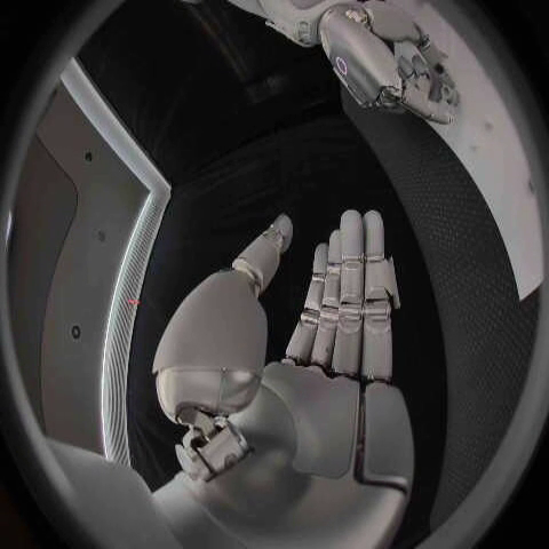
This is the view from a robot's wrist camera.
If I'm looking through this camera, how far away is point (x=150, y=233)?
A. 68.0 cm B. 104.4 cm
B
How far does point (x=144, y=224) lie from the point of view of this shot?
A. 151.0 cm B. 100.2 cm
B
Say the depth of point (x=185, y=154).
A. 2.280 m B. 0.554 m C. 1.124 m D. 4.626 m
C
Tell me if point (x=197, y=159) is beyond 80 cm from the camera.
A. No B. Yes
B
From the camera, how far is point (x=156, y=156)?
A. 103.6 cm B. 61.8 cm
A
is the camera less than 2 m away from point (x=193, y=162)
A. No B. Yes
B
